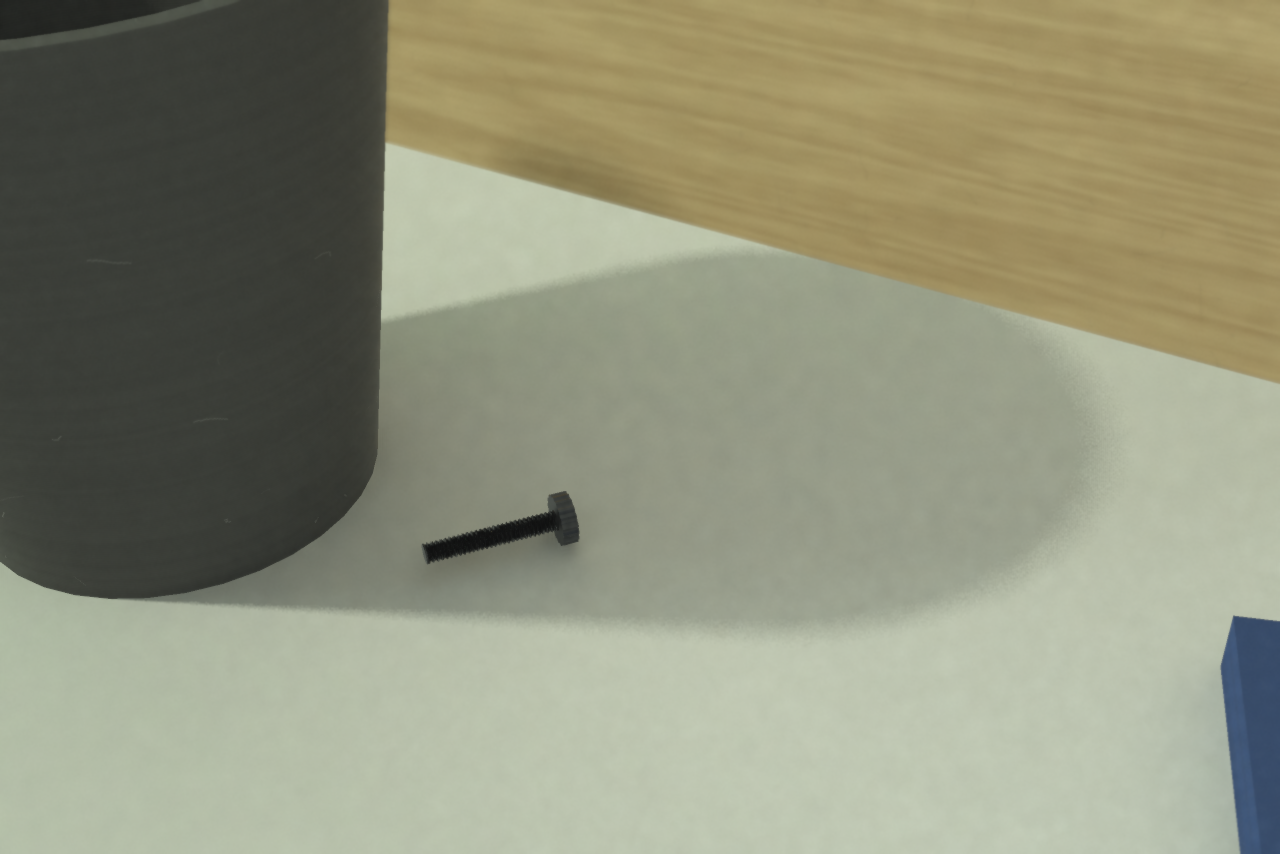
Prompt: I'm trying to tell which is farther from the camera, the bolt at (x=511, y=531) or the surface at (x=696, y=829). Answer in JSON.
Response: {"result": "bolt at (x=511, y=531)"}

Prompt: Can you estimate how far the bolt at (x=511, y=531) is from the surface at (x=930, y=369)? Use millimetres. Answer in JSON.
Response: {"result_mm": 76}

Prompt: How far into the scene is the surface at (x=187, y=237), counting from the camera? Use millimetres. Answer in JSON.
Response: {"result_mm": 172}

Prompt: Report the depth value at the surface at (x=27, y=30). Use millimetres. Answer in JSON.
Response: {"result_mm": 222}

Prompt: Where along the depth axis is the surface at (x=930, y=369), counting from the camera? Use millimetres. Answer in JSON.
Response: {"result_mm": 244}

